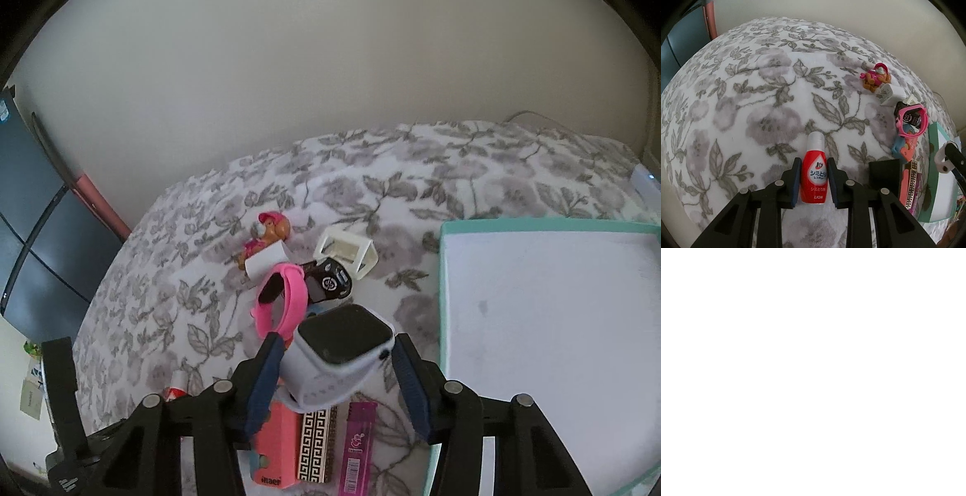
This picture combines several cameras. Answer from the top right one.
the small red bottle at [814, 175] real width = 2.3 cm
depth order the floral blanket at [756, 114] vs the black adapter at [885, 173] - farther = the floral blanket
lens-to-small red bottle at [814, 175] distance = 9.8 cm
